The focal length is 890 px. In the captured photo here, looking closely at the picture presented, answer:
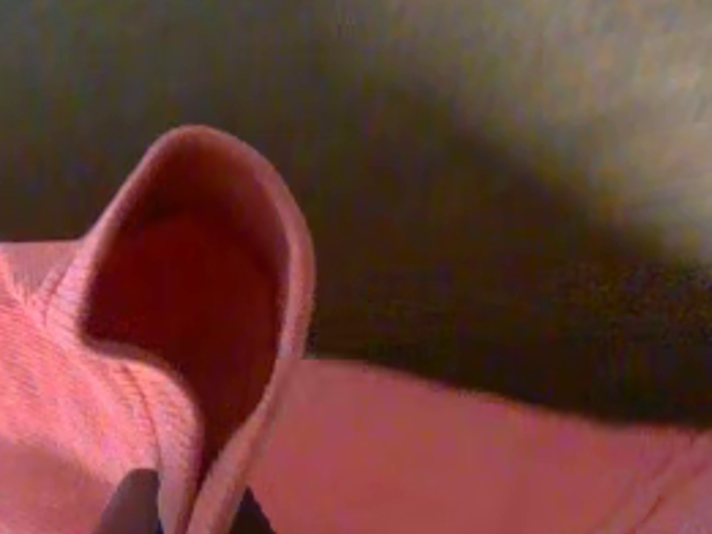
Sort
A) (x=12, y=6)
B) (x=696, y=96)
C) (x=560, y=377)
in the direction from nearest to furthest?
(x=696, y=96)
(x=560, y=377)
(x=12, y=6)

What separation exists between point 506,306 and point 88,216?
148 mm

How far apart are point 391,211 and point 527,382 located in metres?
0.057

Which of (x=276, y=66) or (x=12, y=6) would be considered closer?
(x=276, y=66)

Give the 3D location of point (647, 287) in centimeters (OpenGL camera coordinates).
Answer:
(6.8, -0.4, -22.9)

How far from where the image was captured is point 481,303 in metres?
0.249

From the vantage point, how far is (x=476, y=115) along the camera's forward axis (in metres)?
0.236

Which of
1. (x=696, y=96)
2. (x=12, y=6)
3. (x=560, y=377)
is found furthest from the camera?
(x=12, y=6)

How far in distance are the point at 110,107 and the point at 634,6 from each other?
0.164 meters

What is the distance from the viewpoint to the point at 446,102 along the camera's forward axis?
23.9cm

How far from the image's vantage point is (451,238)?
0.248m

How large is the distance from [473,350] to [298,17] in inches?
4.11

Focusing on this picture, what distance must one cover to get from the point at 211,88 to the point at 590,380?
13.5 centimetres

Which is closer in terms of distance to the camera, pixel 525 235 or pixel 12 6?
pixel 525 235

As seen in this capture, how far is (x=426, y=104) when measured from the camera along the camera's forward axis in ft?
0.791

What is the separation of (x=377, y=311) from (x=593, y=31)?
3.76 inches

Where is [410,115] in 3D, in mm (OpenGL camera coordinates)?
(14, 41, -244)

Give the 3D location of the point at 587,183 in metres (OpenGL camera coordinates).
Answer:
(0.055, 0.021, -0.228)

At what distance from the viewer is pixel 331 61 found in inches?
9.83

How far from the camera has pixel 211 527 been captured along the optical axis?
0.253 ft

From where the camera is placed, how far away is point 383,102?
0.246m

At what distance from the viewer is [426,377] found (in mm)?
262
